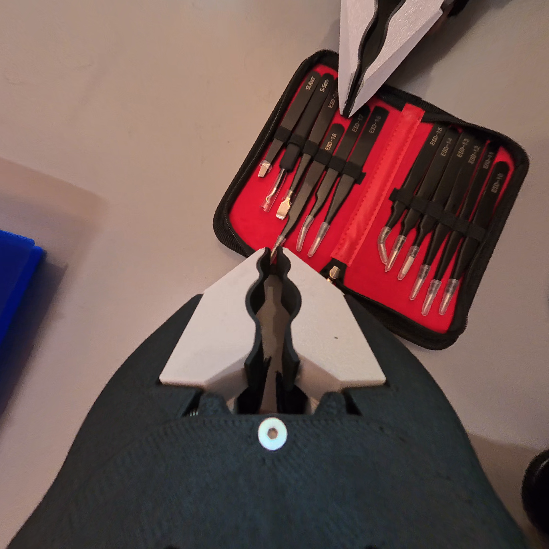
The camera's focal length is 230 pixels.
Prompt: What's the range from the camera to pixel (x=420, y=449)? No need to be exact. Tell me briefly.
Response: 2in.

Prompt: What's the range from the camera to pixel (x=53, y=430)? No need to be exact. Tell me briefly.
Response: 6in.

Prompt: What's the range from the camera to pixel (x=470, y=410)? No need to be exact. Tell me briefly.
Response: 6in.

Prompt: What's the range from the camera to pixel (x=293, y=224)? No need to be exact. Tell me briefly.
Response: 6in.

